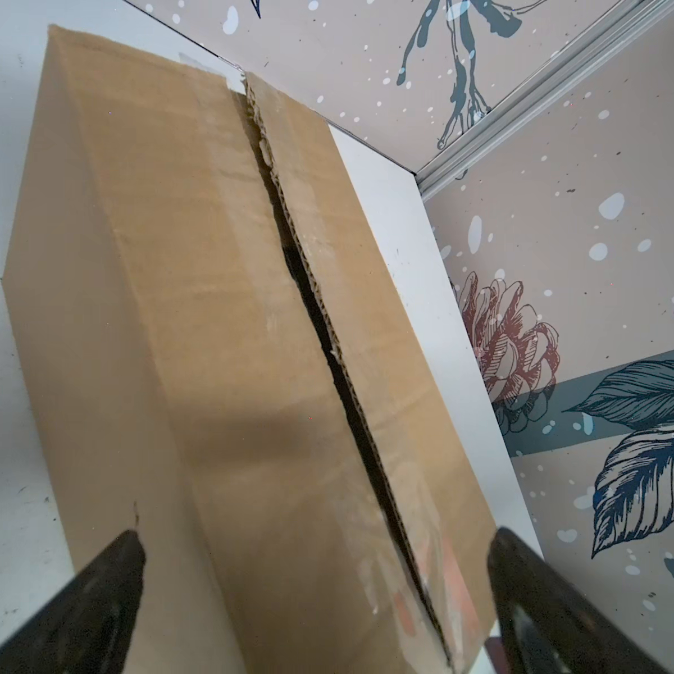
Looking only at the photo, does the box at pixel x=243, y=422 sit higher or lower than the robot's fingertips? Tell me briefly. The box at pixel x=243, y=422 is higher in the photo.
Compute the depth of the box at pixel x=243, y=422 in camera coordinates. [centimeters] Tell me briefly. Estimated at 11.0 centimeters.
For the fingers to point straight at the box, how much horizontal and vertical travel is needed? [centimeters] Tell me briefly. About 1.9 centimeters to the left and 1.6 centimeters up.
